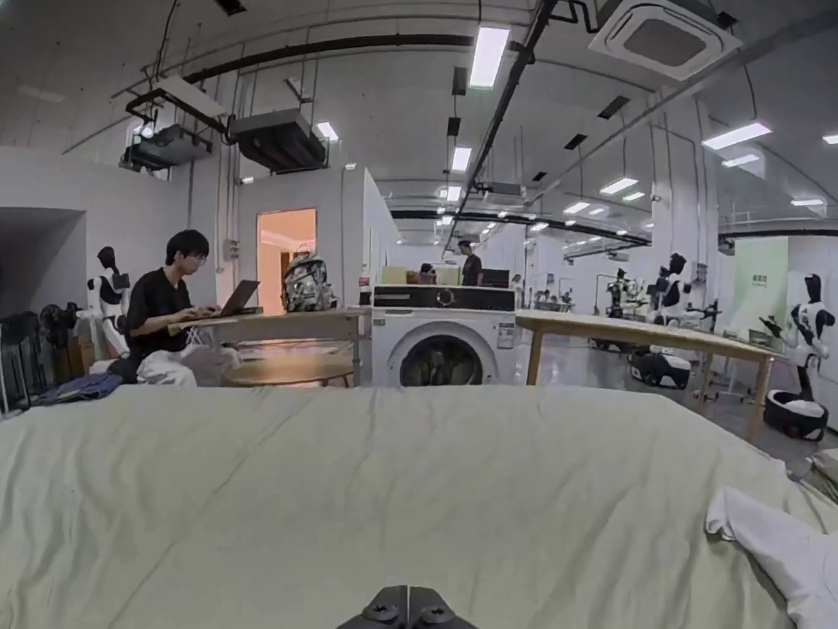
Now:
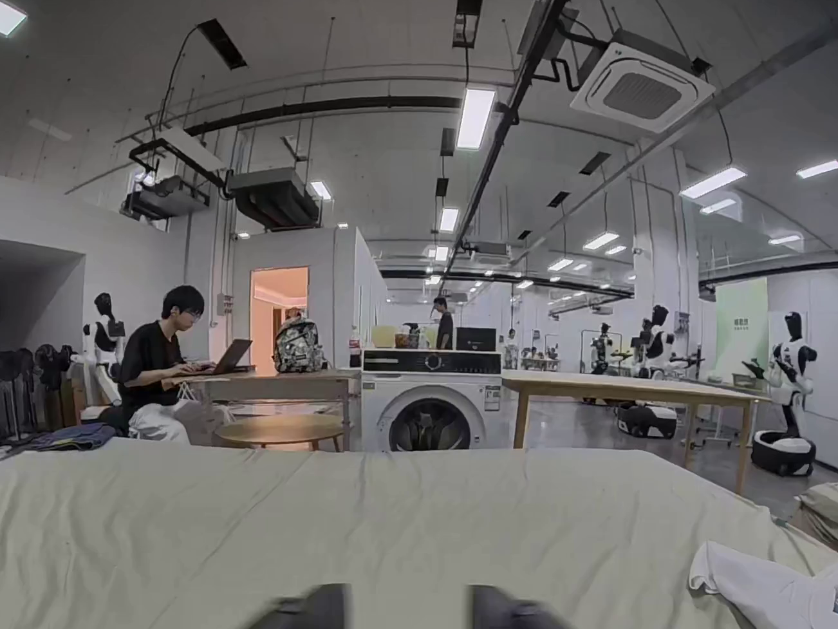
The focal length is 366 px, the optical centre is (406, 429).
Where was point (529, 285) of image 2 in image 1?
[544, 227]
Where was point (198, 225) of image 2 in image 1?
[201, 172]
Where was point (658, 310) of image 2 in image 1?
[676, 258]
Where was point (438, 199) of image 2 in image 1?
[450, 138]
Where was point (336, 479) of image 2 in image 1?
[346, 413]
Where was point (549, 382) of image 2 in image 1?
[563, 322]
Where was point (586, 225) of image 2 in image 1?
[603, 169]
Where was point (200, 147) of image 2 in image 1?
[200, 94]
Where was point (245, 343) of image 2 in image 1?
[252, 284]
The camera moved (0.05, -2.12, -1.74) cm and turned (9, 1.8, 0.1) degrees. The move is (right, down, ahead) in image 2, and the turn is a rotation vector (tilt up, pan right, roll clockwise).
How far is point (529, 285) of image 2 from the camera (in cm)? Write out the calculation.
Match in image 1: (544, 227)
Lens distortion: too large to triangulate
Depth by eye: about 780.1 cm
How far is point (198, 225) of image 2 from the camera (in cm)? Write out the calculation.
Match in image 1: (201, 172)
Lens distortion: too large to triangulate
Depth by eye: about 508.8 cm
